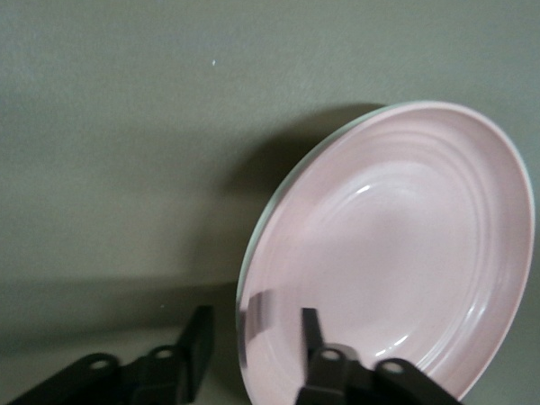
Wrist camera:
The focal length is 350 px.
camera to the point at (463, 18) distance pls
The point at (463, 18) sits 187 mm from the camera.
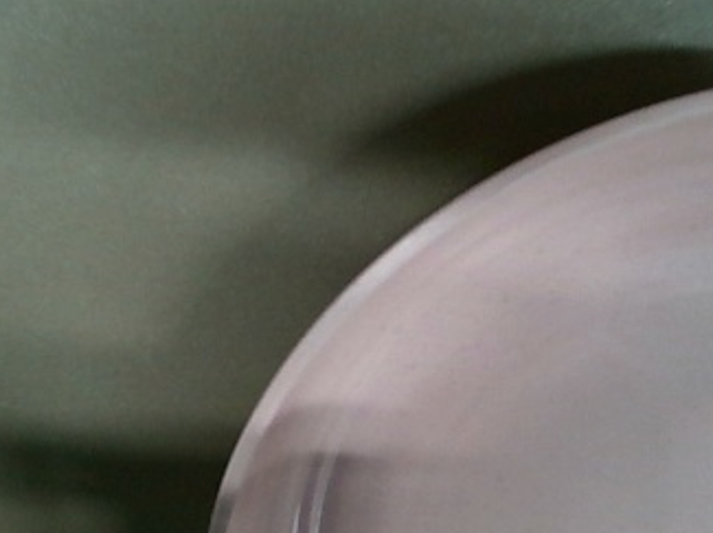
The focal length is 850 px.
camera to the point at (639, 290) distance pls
The point at (639, 290) sits 156 mm from the camera.
